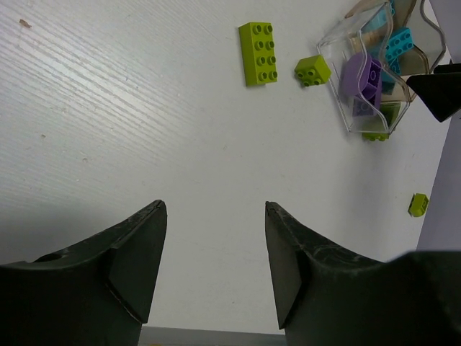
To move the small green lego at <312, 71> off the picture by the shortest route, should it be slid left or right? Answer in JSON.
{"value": "right"}
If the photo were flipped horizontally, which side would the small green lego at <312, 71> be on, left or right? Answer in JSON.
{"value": "left"}
